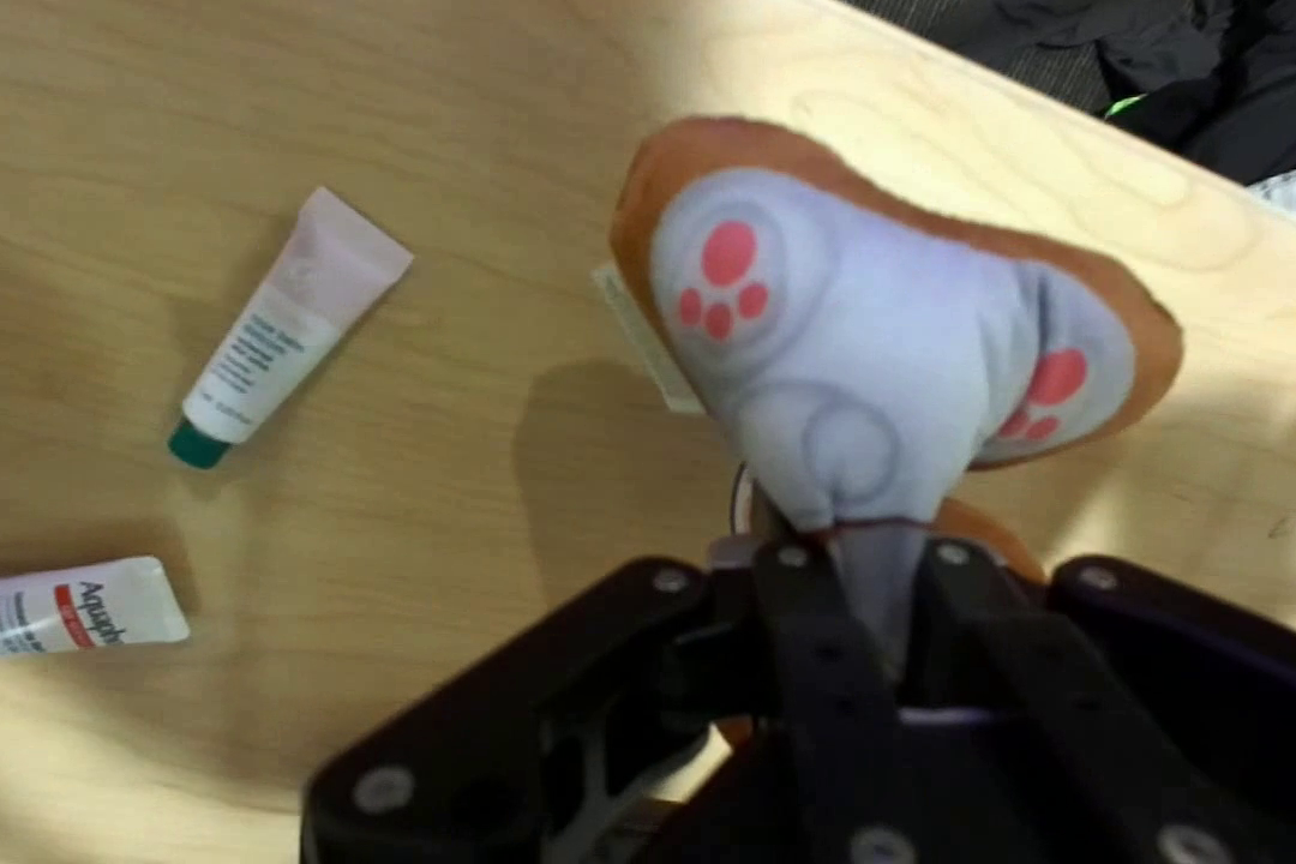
<question>Figure out the length of the white label at (281, 337).</question>
<answer>1.4 inches</answer>
